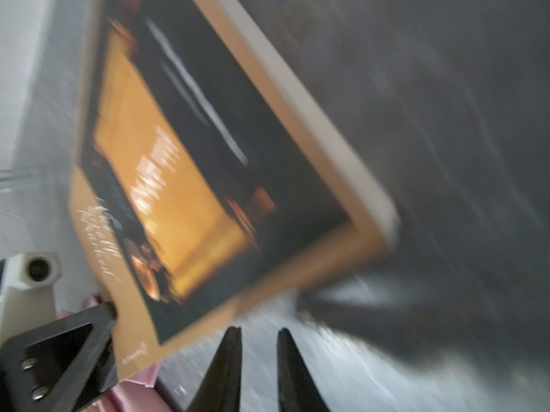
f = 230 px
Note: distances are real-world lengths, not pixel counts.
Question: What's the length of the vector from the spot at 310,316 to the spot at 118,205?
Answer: around 129 millimetres

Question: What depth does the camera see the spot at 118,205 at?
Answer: around 139 millimetres

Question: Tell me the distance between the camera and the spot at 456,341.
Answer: around 69 millimetres

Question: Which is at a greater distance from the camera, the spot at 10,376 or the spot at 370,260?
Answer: the spot at 10,376

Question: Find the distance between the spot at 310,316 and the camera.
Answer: around 95 millimetres

